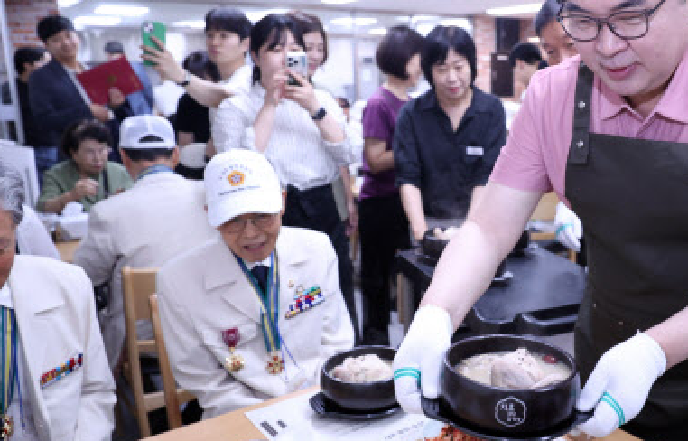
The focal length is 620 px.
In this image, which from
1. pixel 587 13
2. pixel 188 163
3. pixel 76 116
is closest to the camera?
pixel 587 13

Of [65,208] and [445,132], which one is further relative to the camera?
[65,208]

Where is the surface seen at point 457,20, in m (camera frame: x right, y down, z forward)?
(2.47, -4.25, 13.14)

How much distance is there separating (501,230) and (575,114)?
13.7 inches

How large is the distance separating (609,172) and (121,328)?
87.1 inches

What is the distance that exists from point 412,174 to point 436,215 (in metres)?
0.28

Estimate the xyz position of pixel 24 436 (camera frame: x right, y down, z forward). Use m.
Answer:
(-0.82, 0.56, 1.70)

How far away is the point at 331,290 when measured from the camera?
226 cm

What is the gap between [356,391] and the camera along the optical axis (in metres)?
1.48

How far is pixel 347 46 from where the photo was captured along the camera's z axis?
1556 centimetres

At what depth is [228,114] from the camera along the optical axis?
132 inches

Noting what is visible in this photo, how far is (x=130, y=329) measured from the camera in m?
2.23

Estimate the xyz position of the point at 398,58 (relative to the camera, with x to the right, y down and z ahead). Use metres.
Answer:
(0.35, -1.01, 3.89)

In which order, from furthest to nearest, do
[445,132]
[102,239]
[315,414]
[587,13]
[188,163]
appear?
[188,163]
[445,132]
[102,239]
[315,414]
[587,13]

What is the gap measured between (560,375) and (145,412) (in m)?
1.54

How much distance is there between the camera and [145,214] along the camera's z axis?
9.20 ft

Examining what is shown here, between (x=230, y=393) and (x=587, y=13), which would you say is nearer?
(x=587, y=13)

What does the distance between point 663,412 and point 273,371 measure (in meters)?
1.16

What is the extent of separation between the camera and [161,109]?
9.34m

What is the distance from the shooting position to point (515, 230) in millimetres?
1606

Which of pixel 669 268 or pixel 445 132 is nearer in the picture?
pixel 669 268

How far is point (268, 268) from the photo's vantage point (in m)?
2.12

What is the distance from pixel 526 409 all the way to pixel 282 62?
2544mm
